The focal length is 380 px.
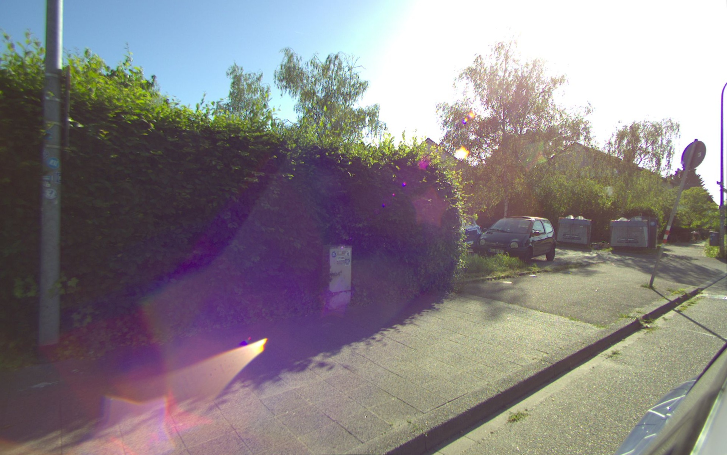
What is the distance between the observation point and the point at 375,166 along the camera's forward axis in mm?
6068

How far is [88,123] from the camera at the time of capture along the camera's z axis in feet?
12.3

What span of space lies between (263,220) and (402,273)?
9.25ft

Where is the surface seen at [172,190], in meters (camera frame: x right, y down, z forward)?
(-2.05, -0.34, 4.13)

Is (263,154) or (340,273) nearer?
(263,154)

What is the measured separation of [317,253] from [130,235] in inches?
95.3

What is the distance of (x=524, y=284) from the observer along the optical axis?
7.84m

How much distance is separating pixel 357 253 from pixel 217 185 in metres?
2.43

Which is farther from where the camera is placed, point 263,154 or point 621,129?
point 621,129

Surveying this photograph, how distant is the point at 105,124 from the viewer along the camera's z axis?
385cm

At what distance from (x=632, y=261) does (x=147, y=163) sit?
15.1m

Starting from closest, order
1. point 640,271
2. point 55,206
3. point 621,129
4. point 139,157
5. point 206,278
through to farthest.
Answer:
point 55,206 → point 139,157 → point 206,278 → point 640,271 → point 621,129

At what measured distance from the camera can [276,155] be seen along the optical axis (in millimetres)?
5038

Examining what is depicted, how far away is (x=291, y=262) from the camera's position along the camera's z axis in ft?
17.3

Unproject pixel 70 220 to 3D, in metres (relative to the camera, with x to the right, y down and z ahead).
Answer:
(-2.77, -0.02, 3.61)

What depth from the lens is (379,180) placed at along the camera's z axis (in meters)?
6.01

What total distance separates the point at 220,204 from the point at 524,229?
1009 centimetres

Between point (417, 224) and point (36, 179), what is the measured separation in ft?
16.9

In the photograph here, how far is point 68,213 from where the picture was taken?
3870 mm

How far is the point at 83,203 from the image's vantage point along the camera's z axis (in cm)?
363

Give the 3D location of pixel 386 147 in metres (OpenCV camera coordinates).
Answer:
(0.49, -1.29, 6.71)

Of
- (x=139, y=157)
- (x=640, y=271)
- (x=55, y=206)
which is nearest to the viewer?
(x=55, y=206)

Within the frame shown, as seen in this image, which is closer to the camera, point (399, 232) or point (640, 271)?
point (399, 232)
